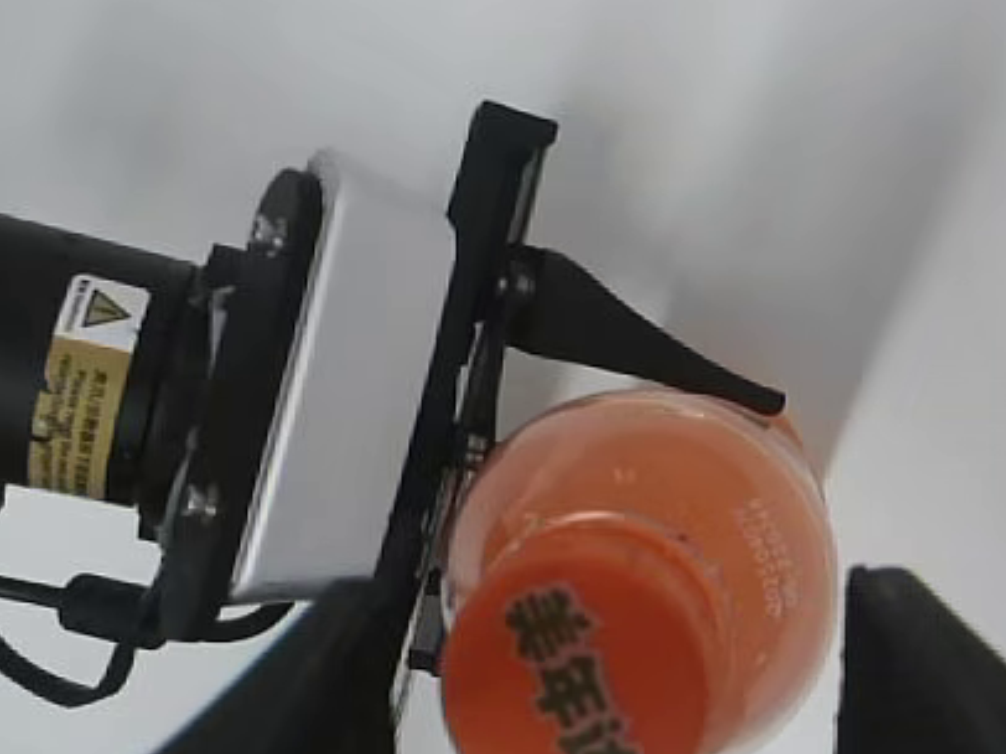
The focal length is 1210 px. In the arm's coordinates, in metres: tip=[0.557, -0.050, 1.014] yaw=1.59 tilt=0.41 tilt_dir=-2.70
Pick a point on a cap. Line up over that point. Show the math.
Cap: pixel (581, 708)
Spot straight below the gripper: (623, 660)
Offset right in the picture: about -0.004 m
Offset up in the picture: about -0.005 m
Picture right, in the arm's axes = (cos(yaw), sin(yaw)) = (cos(1.59), sin(1.59)) = (-0.019, 1.000)
Picture up, in the arm's axes = (-sin(yaw), cos(yaw)) = (-1.000, -0.019)
Move = offset right * picture right + offset up * picture up = -0.004 * (-0.019, 1.000) + (-0.005) * (-1.000, -0.019) = (0.005, -0.004) m
Goal = tip + move = (0.557, -0.050) + (0.005, -0.004) = (0.562, -0.054) m
Distance to move = sqrt(0.005^2 + (-0.004)^2) = 0.006 m
Lined up before the move (within 0.02 m)? 0.006 < 0.02, so yes
